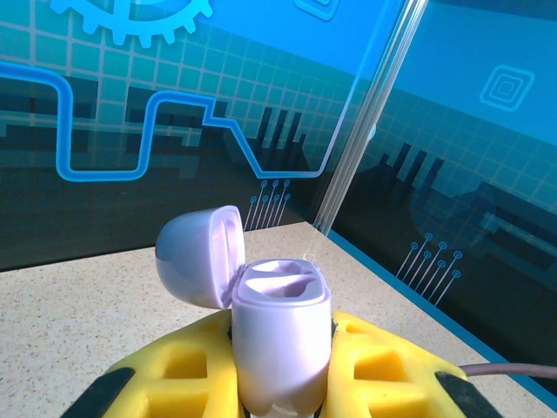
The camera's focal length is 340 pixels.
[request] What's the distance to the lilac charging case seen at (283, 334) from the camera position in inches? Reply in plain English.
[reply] Looks like 3 inches.
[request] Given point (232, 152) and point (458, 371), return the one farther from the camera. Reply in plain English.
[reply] Point (232, 152).
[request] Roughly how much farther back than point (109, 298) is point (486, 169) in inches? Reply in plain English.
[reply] It's 7 inches deeper.
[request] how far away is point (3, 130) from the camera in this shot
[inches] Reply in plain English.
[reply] 16 inches from the camera.
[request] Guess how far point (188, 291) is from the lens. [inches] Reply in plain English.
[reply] It's roughly 3 inches from the lens.
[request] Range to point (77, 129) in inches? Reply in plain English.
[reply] About 18 inches from the camera.
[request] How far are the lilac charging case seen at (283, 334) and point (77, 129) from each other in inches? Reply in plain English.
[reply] About 20 inches.
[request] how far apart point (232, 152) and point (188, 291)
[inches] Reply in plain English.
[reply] My estimate is 24 inches.
